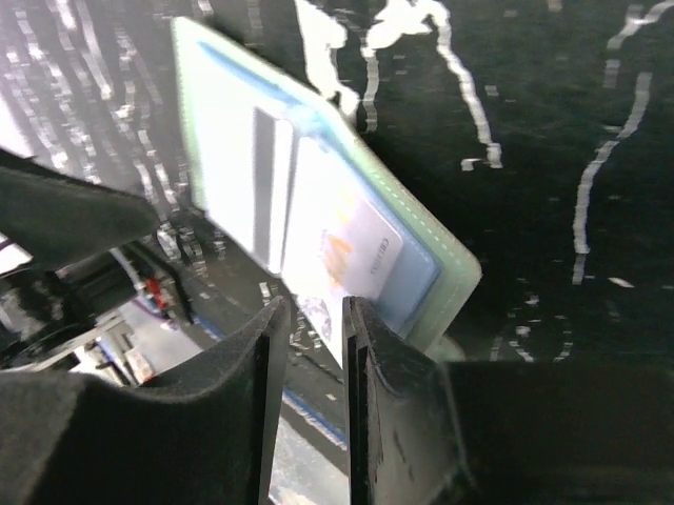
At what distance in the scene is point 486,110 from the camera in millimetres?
106

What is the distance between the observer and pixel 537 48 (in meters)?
0.091

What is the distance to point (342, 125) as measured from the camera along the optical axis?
0.448ft

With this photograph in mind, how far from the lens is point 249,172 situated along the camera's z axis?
17.5 cm

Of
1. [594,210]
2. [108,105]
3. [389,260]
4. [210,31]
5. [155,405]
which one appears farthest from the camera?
[108,105]

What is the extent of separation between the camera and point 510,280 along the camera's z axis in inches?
5.02

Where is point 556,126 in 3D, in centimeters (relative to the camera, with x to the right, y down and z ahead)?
(5.1, -3.0, 9.6)

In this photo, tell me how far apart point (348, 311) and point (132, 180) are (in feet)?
0.895

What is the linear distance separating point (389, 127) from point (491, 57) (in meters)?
0.038

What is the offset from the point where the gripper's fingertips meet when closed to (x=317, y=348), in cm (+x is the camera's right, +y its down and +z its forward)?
(-0.4, 3.8, 9.7)

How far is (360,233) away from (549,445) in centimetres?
10.9

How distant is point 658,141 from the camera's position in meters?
0.085

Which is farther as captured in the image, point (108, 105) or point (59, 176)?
point (108, 105)

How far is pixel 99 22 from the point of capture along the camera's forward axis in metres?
0.229

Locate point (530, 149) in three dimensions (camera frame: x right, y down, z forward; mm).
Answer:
(48, -27, 103)

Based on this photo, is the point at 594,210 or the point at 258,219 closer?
the point at 594,210

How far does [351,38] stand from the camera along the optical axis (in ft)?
0.403

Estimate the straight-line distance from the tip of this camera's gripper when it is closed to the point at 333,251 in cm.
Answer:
2.0

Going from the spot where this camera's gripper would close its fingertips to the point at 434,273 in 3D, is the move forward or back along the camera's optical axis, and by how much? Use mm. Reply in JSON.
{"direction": "back", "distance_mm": 35}

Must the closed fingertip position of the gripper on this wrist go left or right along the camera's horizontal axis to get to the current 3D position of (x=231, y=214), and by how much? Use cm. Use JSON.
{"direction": "left", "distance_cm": 4.5}

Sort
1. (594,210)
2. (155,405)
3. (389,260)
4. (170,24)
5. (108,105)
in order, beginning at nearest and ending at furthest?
(155,405) < (594,210) < (389,260) < (170,24) < (108,105)

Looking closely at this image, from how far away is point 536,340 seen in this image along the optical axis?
132 millimetres

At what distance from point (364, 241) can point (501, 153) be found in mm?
49

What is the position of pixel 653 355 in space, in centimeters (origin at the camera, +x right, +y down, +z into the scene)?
(8.3, 2.6, 10.8)

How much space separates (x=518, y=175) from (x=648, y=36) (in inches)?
1.52

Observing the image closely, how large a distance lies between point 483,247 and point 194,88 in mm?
135
